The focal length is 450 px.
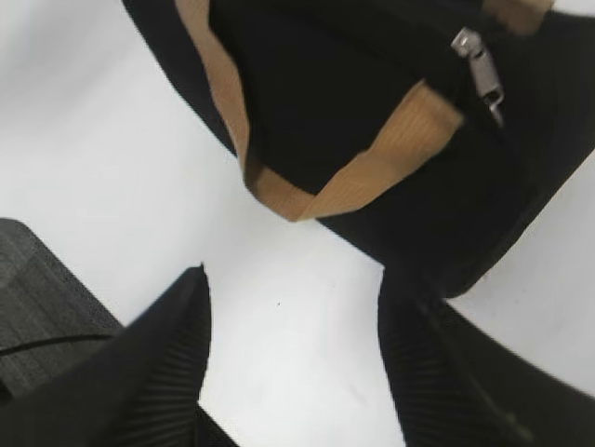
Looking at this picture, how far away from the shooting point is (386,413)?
327 mm

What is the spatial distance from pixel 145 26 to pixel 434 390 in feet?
0.87

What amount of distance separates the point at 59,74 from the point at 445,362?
0.49 metres

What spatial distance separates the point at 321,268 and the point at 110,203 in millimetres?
203

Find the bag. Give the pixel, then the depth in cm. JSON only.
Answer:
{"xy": [372, 56], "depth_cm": 18.9}

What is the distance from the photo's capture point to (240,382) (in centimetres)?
35.7

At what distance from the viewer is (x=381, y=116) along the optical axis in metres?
0.20

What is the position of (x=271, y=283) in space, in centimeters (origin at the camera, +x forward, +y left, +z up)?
(36.6, 2.2, -6.2)

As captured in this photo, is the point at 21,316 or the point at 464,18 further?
the point at 21,316

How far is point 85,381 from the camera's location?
0.229 ft

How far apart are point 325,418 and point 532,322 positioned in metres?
0.16

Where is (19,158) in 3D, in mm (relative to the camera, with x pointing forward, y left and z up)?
(447, 272, 46)

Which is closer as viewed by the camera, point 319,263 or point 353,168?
point 353,168

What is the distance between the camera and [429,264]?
255 millimetres

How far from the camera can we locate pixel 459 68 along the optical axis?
18.0 cm

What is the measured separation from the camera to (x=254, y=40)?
0.727 feet

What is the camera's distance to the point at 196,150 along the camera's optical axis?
404 mm

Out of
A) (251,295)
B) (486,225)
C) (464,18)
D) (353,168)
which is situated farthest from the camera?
(251,295)
